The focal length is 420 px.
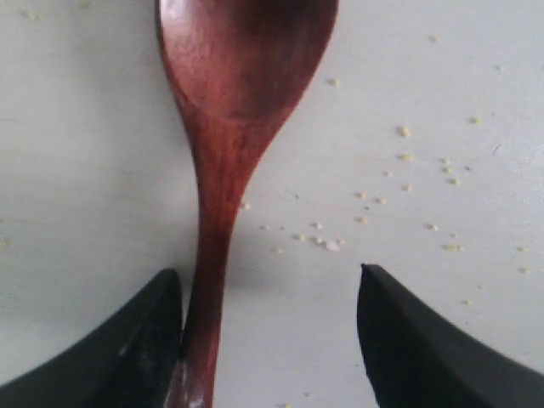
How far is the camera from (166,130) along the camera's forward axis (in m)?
0.113

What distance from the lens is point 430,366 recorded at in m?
0.073

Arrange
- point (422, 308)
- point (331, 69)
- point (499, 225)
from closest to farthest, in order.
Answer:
1. point (422, 308)
2. point (331, 69)
3. point (499, 225)

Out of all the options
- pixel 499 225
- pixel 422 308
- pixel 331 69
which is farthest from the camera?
pixel 499 225

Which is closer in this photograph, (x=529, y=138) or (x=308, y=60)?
(x=308, y=60)

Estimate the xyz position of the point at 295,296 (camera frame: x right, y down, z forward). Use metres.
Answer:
(0.008, 0.035, 0.134)

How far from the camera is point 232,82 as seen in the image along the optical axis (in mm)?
103

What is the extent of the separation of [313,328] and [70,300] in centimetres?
7.5

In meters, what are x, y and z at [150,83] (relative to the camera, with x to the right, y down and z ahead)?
(-0.031, -0.027, 0.109)

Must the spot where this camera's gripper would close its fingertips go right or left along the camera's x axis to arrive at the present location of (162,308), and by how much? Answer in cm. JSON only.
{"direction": "left", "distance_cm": 2.4}

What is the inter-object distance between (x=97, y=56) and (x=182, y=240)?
54mm

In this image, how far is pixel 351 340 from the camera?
142 millimetres

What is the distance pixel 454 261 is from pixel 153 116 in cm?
10.6

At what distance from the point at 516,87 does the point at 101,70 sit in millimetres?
118

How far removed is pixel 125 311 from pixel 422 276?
96 mm

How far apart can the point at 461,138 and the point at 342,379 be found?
89 millimetres

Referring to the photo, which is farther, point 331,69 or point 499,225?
point 499,225

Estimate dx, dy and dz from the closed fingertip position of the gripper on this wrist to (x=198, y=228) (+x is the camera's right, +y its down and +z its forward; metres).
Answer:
(-0.020, -0.020, 0.002)

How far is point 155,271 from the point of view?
0.123 metres

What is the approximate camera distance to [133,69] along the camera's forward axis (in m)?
0.107

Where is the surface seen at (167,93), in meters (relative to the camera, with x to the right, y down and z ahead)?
(-0.027, -0.025, 0.110)

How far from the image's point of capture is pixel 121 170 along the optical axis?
0.114 m

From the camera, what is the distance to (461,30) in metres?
0.119

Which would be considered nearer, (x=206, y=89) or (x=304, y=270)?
(x=206, y=89)

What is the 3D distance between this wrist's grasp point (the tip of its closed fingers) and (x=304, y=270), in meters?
0.017

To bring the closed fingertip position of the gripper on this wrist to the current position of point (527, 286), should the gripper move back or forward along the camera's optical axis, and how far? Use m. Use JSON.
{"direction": "forward", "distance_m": 0.028}

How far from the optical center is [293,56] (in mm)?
104
